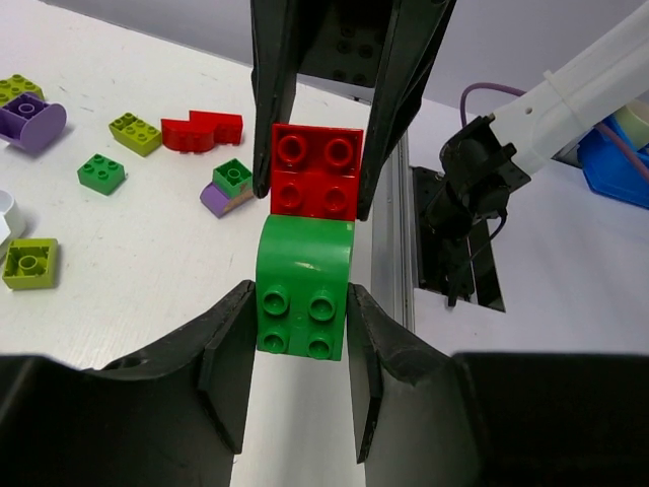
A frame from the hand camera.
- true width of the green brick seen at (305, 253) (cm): 3
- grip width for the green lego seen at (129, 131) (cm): 3
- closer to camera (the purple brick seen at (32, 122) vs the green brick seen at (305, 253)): green brick
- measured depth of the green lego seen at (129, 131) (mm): 443
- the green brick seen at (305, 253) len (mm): 48
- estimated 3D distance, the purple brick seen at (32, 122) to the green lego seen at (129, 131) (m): 0.09
